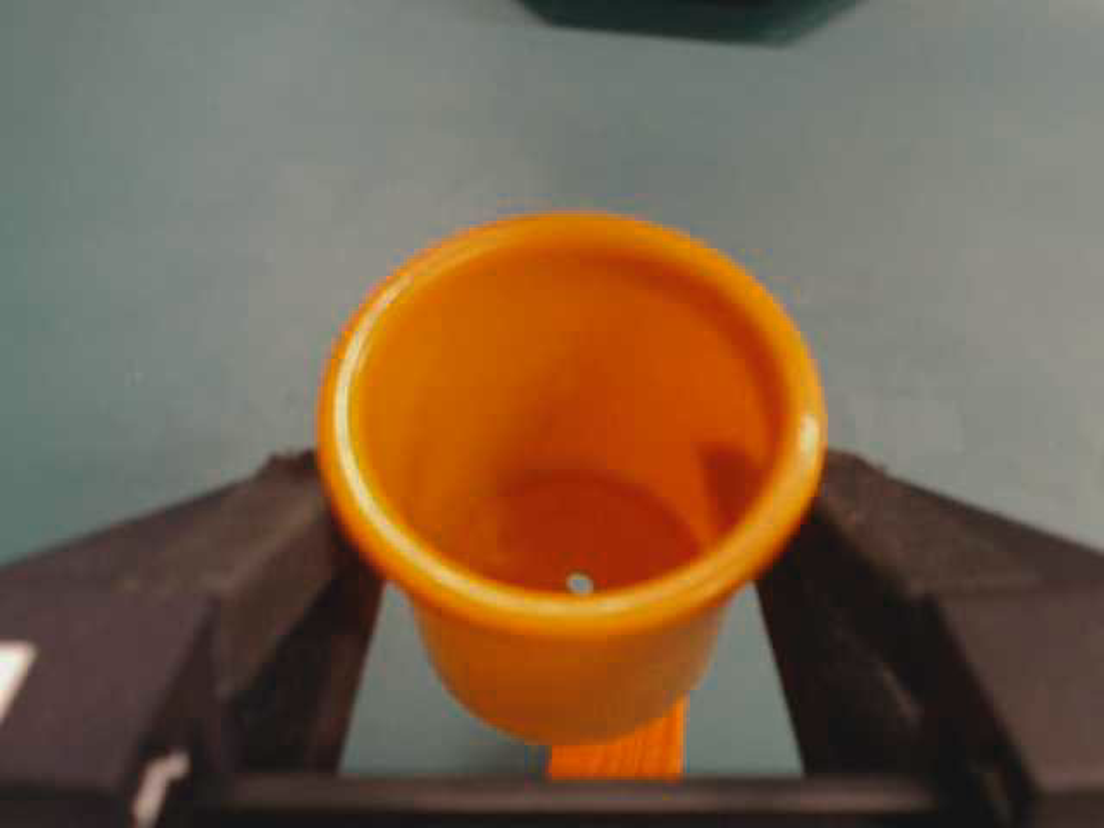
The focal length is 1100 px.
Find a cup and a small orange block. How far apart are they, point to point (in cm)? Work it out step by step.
Cup: at (570, 433), depth ≈ 15.5 cm
Small orange block: at (625, 756), depth ≈ 19.8 cm
Gap across the image ≈ 6.0 cm
Depth gap = 19.8 − 15.5 = 4.3 cm
Distance = √(gap across the image² + depth gap²) = √(6.0² + 4.3²) = 7.4 cm
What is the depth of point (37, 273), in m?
0.284
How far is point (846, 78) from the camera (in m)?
0.341
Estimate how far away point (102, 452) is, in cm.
25.5
